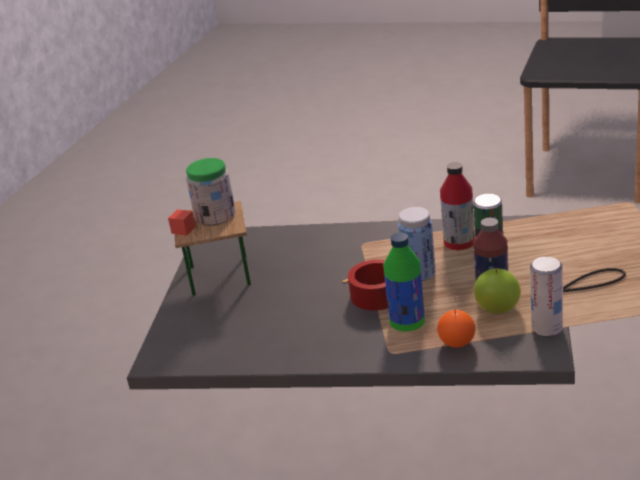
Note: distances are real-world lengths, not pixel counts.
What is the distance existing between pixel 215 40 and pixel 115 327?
276.4cm

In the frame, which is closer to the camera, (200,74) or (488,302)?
(488,302)

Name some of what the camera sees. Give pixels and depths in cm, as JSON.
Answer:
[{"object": "bottle", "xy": [490, 248], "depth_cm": 179.3}]

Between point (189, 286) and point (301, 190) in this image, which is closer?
point (189, 286)

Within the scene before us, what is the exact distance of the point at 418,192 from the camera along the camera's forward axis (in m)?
3.798

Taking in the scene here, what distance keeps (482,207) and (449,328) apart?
28.3 cm

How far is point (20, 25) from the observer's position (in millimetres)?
4199

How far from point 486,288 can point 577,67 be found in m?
1.936

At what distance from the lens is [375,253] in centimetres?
202.0

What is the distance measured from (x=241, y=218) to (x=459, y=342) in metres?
0.516

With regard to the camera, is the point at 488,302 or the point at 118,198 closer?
the point at 488,302

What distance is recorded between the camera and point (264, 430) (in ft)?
8.977

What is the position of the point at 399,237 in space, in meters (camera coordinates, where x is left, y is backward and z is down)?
(-0.136, -1.716, -0.004)

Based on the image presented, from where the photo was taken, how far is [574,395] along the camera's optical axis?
2701 mm

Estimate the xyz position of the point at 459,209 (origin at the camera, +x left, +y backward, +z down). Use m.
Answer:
(-0.271, -1.944, -0.059)

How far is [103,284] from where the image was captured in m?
3.506

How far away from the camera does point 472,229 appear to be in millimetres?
1981

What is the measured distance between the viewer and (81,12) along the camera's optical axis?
4.600 metres
